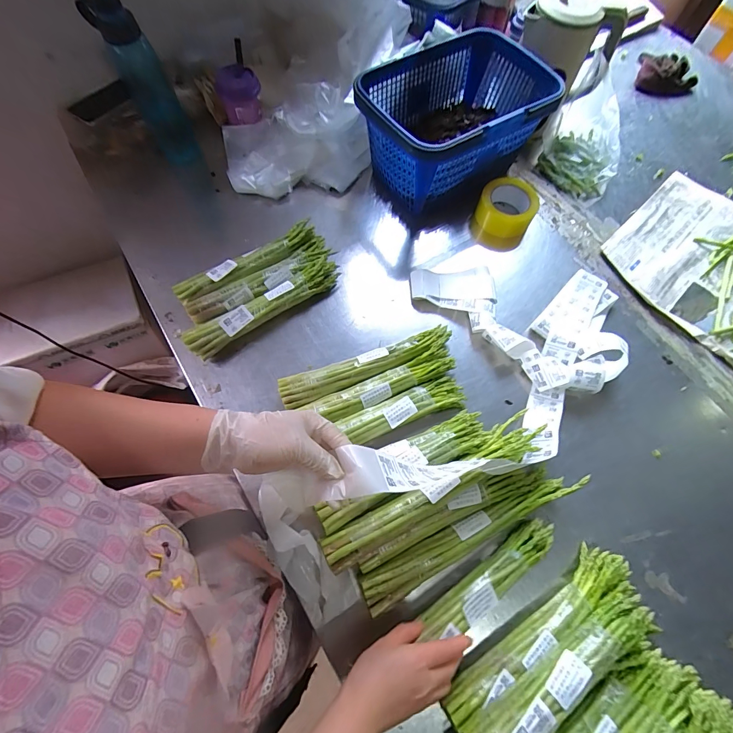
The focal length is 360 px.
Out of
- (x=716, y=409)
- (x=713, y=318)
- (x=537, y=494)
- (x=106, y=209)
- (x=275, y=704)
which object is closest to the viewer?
(x=275, y=704)

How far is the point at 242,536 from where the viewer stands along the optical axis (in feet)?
1.333

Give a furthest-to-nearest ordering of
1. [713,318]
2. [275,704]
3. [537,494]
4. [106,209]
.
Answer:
1. [106,209]
2. [713,318]
3. [537,494]
4. [275,704]

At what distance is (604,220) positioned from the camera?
741mm

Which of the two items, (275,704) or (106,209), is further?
(106,209)

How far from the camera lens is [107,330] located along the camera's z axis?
868 millimetres

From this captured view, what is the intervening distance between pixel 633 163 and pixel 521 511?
816 millimetres

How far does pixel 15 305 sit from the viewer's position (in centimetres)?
93.0

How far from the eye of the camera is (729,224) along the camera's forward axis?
2.398ft

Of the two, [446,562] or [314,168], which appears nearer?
[446,562]

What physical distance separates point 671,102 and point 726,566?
105.1 cm

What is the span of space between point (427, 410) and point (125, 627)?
428 millimetres

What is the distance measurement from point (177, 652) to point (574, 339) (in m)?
0.622

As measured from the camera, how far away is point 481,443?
1.624 feet

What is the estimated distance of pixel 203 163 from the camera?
0.756m

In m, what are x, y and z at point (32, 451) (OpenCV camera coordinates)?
(-0.193, 0.049, 0.207)

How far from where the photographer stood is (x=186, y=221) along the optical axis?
0.798m

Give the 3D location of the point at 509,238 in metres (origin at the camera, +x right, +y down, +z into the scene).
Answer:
(0.286, -0.257, 0.718)

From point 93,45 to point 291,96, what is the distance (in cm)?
33.8

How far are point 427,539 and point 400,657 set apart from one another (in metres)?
0.134

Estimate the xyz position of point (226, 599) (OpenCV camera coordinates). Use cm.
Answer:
(-13.5, 22.5, 34.7)

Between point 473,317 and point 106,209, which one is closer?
point 473,317

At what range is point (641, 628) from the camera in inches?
16.20
